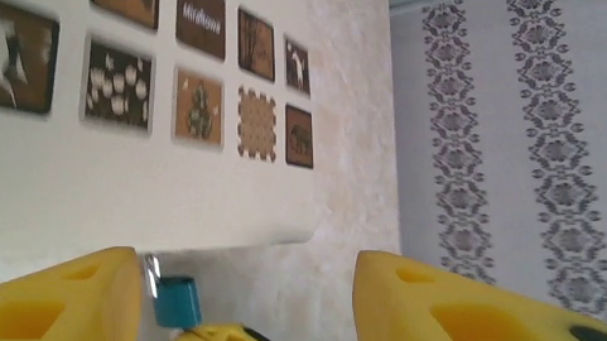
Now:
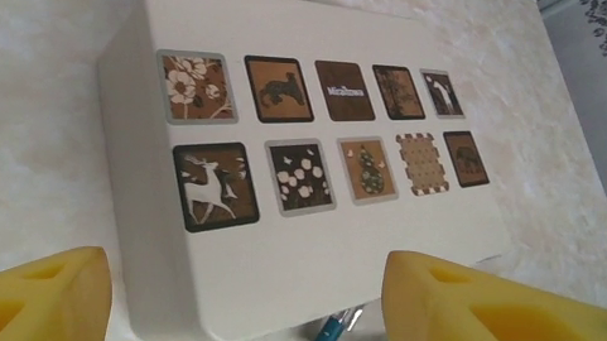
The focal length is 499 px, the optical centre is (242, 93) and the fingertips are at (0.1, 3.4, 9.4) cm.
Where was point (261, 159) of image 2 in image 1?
[76, 48]
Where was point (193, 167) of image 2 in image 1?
out of view
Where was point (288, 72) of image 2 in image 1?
out of view
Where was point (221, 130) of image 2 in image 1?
out of view
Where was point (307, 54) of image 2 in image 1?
out of view
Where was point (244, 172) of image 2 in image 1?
[47, 55]
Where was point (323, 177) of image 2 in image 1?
[146, 98]
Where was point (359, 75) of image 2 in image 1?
[222, 8]
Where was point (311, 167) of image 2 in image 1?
[135, 82]
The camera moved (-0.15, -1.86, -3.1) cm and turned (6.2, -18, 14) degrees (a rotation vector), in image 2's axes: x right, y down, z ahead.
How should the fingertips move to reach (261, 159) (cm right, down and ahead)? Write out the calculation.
Same point in image 1: (76, 48)
Lens distortion: small
With the camera's turn undone = (76, 48) rotated by (-6.2, 18, -14) degrees = (238, 124)
Disparity in y = 124 − 159 = -35 px
Pixels from centre = 124 − 93 = 31 px
Depth = (focal length × move down − pixels from centre × move ahead) ÷ disparity = (499 × (-1.86) − 31 × (-3.1)) ÷ (-35) = (-928.14 − (-96.1)) ÷ (-35) = -832.04 ÷ (-35) = 23.8 cm
Right of the camera = (x − centre x) × depth ÷ focal length = (261 − 242) × 23.8 ÷ 499 = 0.9 cm
Down from the camera = (y − centre y) × depth ÷ focal length = (159 − 93) × 23.8 ÷ 499 = 3.1 cm
From the fingertips = (right, down, depth) − fingertips = (0.9, 3.1, 23.8) − (0.1, 3.4, 9.4) = (0.8, -0.3, 14.4) cm
If I closed now, would that point be between the fingertips? no
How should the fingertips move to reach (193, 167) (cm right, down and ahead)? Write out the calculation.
Same point in image 1: out of view, so can't triangulate
Depth ≈ 22.4 cm
Right of the camera = (x − centre x) × depth ÷ focal length = (193 − 242) × 22.4 ÷ 499 = -2.2 cm
Down from the camera = (y − centre y) × depth ÷ focal length = (167 − 93) × 22.4 ÷ 499 = 3.3 cm
From the fingertips = (right, down, depth) − fingertips = (-2.2, 3.3, 22.4) − (0.1, 3.4, 9.4) = (-2.3, -0.1, 13.0) cm
If I closed now, would that point be between the fingertips? no
